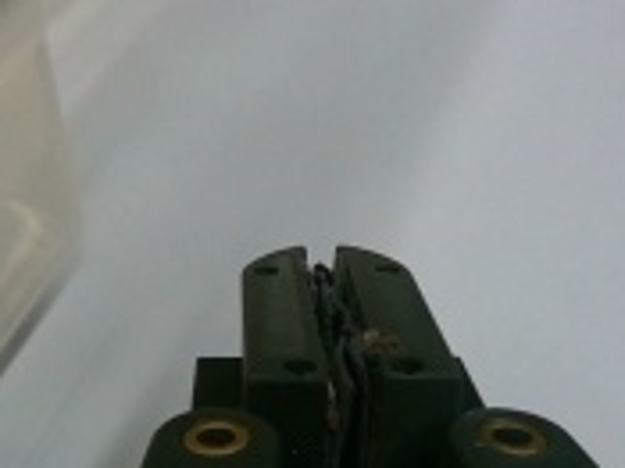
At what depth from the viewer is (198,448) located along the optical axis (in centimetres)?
7.0

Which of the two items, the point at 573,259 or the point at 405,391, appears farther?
the point at 573,259

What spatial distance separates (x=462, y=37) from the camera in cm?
23.9

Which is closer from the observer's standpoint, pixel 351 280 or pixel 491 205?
pixel 351 280

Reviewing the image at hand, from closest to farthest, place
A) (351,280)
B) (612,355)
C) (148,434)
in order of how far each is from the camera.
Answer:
(351,280), (148,434), (612,355)

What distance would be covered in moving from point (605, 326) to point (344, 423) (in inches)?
4.66

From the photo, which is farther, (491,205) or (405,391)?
(491,205)

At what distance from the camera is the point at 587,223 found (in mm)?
201

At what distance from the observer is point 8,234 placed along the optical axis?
0.18 m

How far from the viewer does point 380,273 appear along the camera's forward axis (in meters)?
0.11

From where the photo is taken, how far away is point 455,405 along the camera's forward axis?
8.0cm

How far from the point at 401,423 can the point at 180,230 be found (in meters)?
0.12

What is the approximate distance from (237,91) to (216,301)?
0.07m

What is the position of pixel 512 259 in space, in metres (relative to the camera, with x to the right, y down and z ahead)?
(0.048, 0.006, 0.192)

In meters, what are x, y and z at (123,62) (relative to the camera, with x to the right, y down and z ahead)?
(-0.054, -0.049, 0.221)

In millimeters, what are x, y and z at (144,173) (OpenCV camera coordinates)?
(-44, -15, 198)

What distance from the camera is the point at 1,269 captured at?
177 mm

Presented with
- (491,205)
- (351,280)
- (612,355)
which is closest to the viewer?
(351,280)

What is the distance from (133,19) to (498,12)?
0.363 ft

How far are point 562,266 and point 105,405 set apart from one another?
0.11 m

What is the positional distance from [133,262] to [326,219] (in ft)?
0.16

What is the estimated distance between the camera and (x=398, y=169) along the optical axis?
0.678 ft

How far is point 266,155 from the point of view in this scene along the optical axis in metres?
0.21
